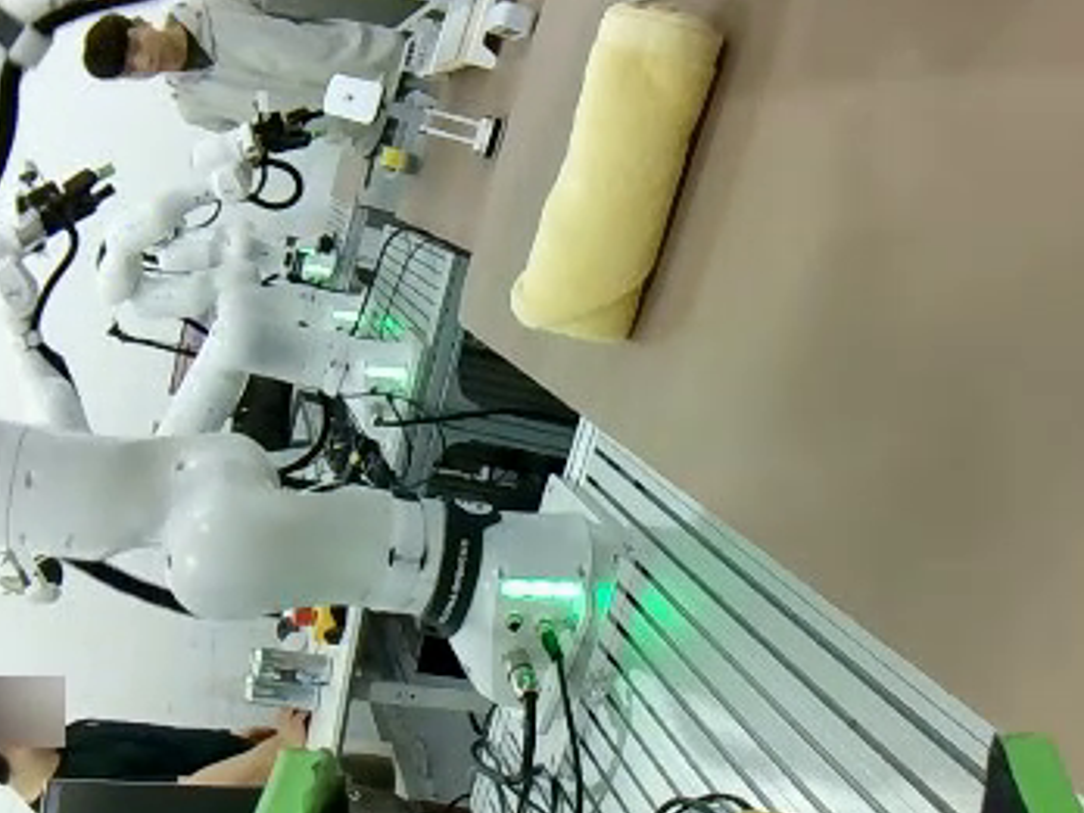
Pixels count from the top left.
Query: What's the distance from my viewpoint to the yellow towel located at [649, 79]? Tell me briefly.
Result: The yellow towel located at [649, 79] appears at a camera distance of 646 mm.
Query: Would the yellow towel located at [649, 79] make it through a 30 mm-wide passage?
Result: nope
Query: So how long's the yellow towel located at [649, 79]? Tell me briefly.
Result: The maximum extent of the yellow towel located at [649, 79] is roughly 204 mm.
